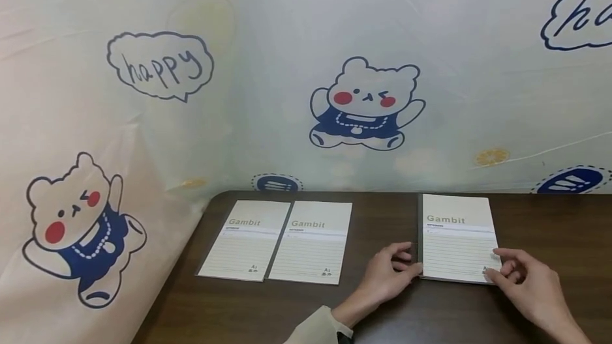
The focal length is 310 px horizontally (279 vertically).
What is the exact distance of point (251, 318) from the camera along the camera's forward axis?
541mm

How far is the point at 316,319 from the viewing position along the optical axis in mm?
432

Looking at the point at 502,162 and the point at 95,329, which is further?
the point at 502,162

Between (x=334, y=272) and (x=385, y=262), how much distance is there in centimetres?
12.2

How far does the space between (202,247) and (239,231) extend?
0.083 meters

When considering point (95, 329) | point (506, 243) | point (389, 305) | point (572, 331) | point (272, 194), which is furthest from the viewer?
point (272, 194)

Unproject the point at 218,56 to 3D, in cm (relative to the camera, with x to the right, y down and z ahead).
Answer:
(-12.4, -18.5, 46.4)

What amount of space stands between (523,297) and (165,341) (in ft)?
1.898

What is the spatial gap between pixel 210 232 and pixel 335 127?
401 millimetres

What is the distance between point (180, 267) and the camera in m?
0.665

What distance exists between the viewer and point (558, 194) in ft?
2.020

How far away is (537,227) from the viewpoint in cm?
57.9

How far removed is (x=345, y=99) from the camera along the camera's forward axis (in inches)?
19.28

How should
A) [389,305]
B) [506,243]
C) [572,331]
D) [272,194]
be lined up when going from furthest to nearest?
[272,194]
[506,243]
[389,305]
[572,331]

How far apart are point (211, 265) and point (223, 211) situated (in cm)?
15.9

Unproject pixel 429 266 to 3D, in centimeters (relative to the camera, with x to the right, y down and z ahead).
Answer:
(22.3, 19.0, 53.1)

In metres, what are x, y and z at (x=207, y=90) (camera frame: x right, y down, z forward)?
(-0.157, -0.147, 0.522)

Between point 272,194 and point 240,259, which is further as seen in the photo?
point 272,194

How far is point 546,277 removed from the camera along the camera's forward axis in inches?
16.00

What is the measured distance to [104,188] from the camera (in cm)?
50.1

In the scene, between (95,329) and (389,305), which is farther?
(389,305)

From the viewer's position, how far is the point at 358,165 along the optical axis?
63.4 centimetres

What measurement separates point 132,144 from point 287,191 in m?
0.339
